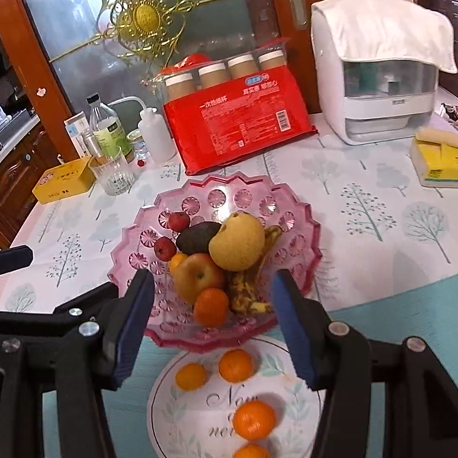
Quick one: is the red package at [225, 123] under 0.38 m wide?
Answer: yep
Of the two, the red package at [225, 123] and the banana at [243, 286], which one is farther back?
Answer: the red package
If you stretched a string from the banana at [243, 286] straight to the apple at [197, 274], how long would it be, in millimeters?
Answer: 57 mm
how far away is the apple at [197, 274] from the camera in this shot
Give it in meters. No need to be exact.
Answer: 0.33 m
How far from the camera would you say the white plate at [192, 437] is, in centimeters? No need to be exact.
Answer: 23 cm
